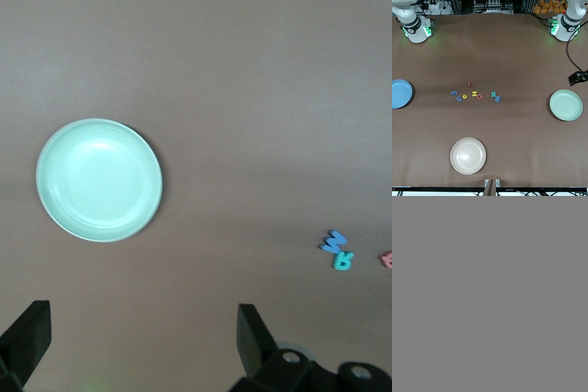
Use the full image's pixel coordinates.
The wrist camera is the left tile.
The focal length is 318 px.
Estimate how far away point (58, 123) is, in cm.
50.9
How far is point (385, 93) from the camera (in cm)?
49.9
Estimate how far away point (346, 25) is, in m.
0.47
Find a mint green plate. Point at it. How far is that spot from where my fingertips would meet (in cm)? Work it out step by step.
Where the fingertips would meet: at (144, 319), depth: about 16.4 cm
Mint green plate: at (99, 180), depth: about 52.8 cm
Ahead = object depth - fingertip depth = 52.8 - 16.4 = 36.4 cm
Right of the fingertips: about -9.8 cm
Down from the fingertips: about -9.3 cm
Distance = sqrt(ahead^2 + right^2 + down^2) = sqrt(36.4^2 + (-9.8)^2 + (-9.3)^2) = 38.8 cm
